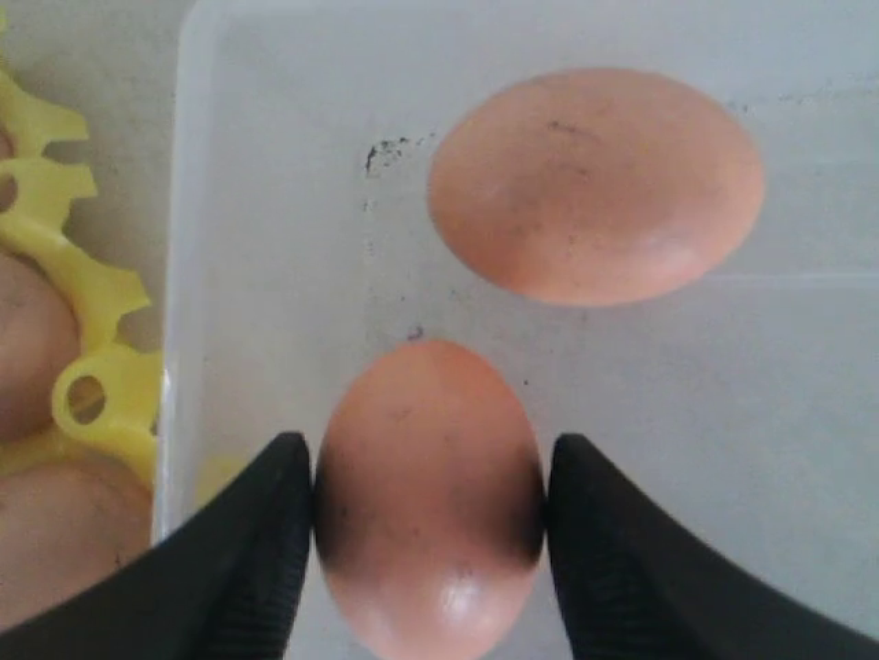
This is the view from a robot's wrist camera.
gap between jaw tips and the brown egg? 0.7 in
